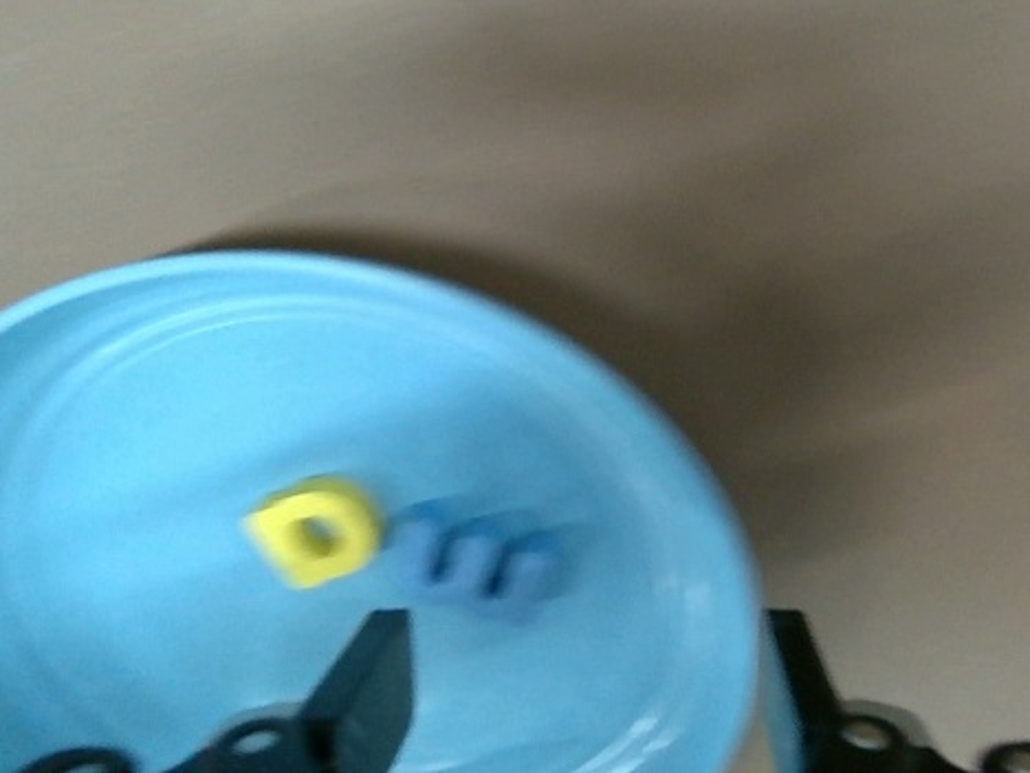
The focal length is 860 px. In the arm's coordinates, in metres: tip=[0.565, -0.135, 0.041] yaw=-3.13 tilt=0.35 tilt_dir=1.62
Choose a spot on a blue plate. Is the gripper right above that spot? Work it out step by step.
Blue plate: at (104, 428)
Going straight down, the gripper lands at: (593, 525)
Error right in the picture: about -0.107 m
Error up in the picture: about 0.028 m
Picture right, in the arm's axes = (cos(yaw), sin(yaw)) = (cos(-3.13), sin(-3.13)) = (-1.000, -0.012)
Picture up, in the arm's axes = (-sin(yaw), cos(yaw)) = (0.012, -1.000)
Move = error right * picture right + error up * picture up = -0.107 * (-1.000, -0.012) + 0.028 * (0.012, -1.000) = (0.107, -0.027) m
Target = tip + move = (0.565, -0.135) + (0.107, -0.027) = (0.672, -0.162) m
Length of the move = sqrt(0.107^2 + (-0.027)^2) = 0.110 m
Lined up (within 0.02 m)? 0.110 >= 0.02, so no
